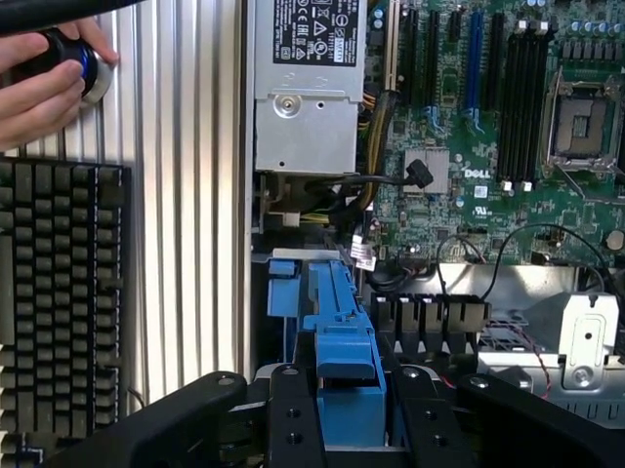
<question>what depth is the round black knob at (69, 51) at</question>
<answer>Seen from the camera, the round black knob at (69, 51) lies at a depth of 0.343 m.</answer>
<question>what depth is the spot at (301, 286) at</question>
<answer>Seen from the camera, the spot at (301, 286) lies at a depth of 0.267 m.</answer>
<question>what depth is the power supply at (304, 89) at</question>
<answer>Seen from the camera, the power supply at (304, 89) lies at a depth of 0.234 m.</answer>
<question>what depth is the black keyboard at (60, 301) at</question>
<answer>Seen from the camera, the black keyboard at (60, 301) lies at a depth of 0.386 m.</answer>
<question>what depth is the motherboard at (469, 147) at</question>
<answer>Seen from the camera, the motherboard at (469, 147) lies at a depth of 0.388 m.</answer>
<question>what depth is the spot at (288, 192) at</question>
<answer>Seen from the camera, the spot at (288, 192) lies at a depth of 0.386 m.</answer>
